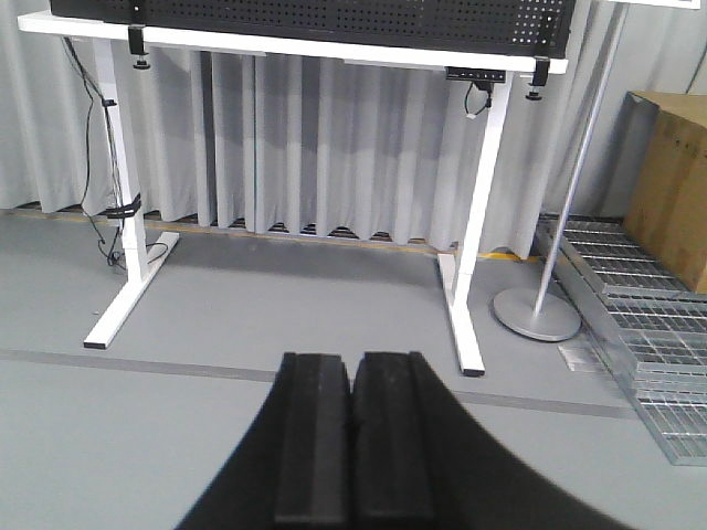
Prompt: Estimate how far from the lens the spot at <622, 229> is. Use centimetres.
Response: 202.6 cm.

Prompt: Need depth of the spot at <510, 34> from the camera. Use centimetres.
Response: 118.3 cm.

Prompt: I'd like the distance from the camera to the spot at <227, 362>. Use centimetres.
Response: 150.7 cm.

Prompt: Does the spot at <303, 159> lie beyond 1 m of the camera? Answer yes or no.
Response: Yes.

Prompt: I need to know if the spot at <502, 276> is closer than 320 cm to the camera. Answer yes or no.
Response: Yes.

